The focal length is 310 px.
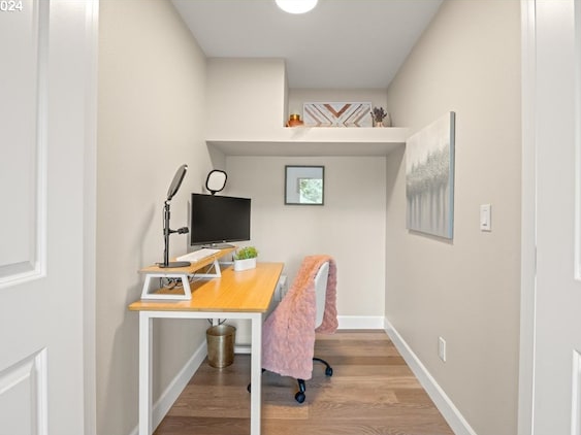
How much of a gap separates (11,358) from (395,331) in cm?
270

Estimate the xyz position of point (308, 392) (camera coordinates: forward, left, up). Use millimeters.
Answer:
(2063, -123, -1183)

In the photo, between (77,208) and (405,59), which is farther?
(405,59)

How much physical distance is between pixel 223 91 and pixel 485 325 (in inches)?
95.1

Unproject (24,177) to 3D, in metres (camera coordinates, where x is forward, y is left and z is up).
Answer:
(0.67, 0.56, 0.08)

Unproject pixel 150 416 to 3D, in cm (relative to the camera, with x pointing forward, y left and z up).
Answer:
(147, 66, -94)

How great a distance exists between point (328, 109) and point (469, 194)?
6.36 ft

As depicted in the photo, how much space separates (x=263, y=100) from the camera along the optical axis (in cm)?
250

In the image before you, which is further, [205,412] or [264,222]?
[264,222]

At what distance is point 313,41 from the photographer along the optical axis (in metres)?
2.27

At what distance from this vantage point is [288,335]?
6.06 feet

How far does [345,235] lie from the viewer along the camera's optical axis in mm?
3145

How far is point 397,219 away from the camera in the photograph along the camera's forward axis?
2.71 metres

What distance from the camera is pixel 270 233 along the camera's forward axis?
3.14m

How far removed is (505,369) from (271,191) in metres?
2.37

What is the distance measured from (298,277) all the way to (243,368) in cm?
90

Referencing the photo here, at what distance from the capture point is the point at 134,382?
1571 millimetres

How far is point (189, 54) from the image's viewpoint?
86.2 inches

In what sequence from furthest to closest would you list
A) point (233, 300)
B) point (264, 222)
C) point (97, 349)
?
point (264, 222) → point (233, 300) → point (97, 349)

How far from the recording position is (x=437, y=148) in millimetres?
1830

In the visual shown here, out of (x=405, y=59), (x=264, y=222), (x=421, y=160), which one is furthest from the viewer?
(x=264, y=222)

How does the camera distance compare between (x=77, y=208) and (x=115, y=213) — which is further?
(x=115, y=213)

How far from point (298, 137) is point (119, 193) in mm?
1460
